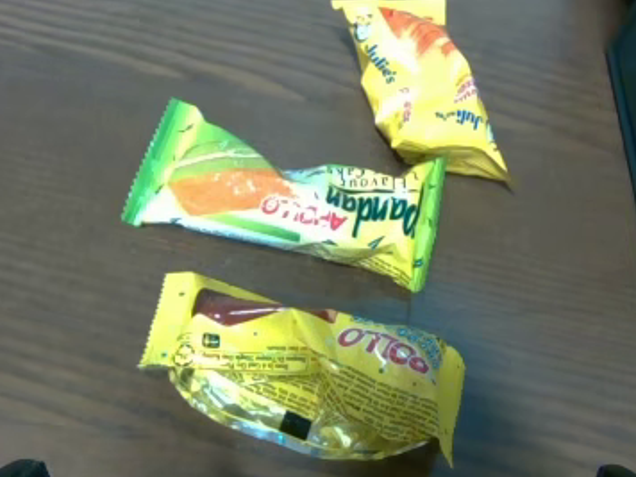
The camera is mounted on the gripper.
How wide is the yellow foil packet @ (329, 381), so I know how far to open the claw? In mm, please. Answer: 47 millimetres
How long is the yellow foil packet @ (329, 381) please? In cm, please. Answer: 10.3 centimetres
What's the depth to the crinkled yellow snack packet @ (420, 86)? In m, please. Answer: 0.263 metres
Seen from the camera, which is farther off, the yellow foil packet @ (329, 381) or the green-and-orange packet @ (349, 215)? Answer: the green-and-orange packet
